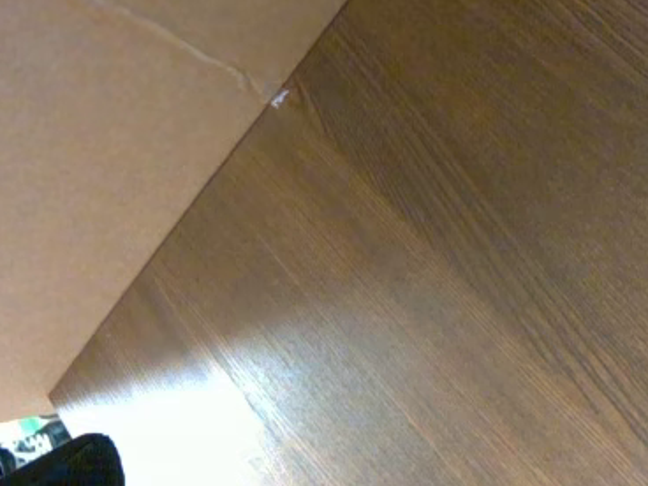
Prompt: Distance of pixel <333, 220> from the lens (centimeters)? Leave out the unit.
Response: 45.3

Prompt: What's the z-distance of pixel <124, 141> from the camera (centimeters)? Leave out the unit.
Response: 43.3

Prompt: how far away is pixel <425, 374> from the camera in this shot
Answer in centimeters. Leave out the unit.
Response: 40.3

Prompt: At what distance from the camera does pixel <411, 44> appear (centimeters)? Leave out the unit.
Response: 43.1

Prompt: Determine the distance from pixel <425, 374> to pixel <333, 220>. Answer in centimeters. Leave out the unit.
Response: 13.8

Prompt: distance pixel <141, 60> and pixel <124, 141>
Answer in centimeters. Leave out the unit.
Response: 6.6

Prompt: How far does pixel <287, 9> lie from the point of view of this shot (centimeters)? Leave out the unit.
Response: 43.6

